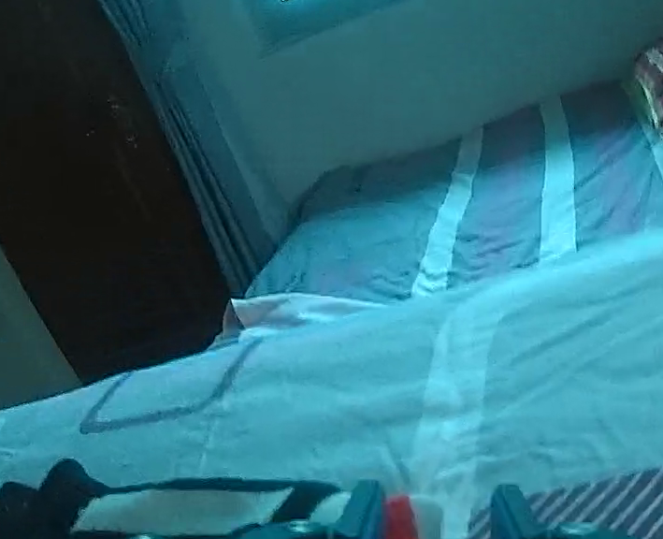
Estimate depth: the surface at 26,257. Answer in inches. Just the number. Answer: 89.0
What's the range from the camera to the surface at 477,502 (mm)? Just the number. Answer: 194
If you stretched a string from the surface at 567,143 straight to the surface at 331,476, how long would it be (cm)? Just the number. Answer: 121.8
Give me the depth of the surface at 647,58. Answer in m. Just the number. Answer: 1.216
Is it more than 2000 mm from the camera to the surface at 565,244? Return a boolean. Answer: false
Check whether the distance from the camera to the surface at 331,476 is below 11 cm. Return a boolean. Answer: false
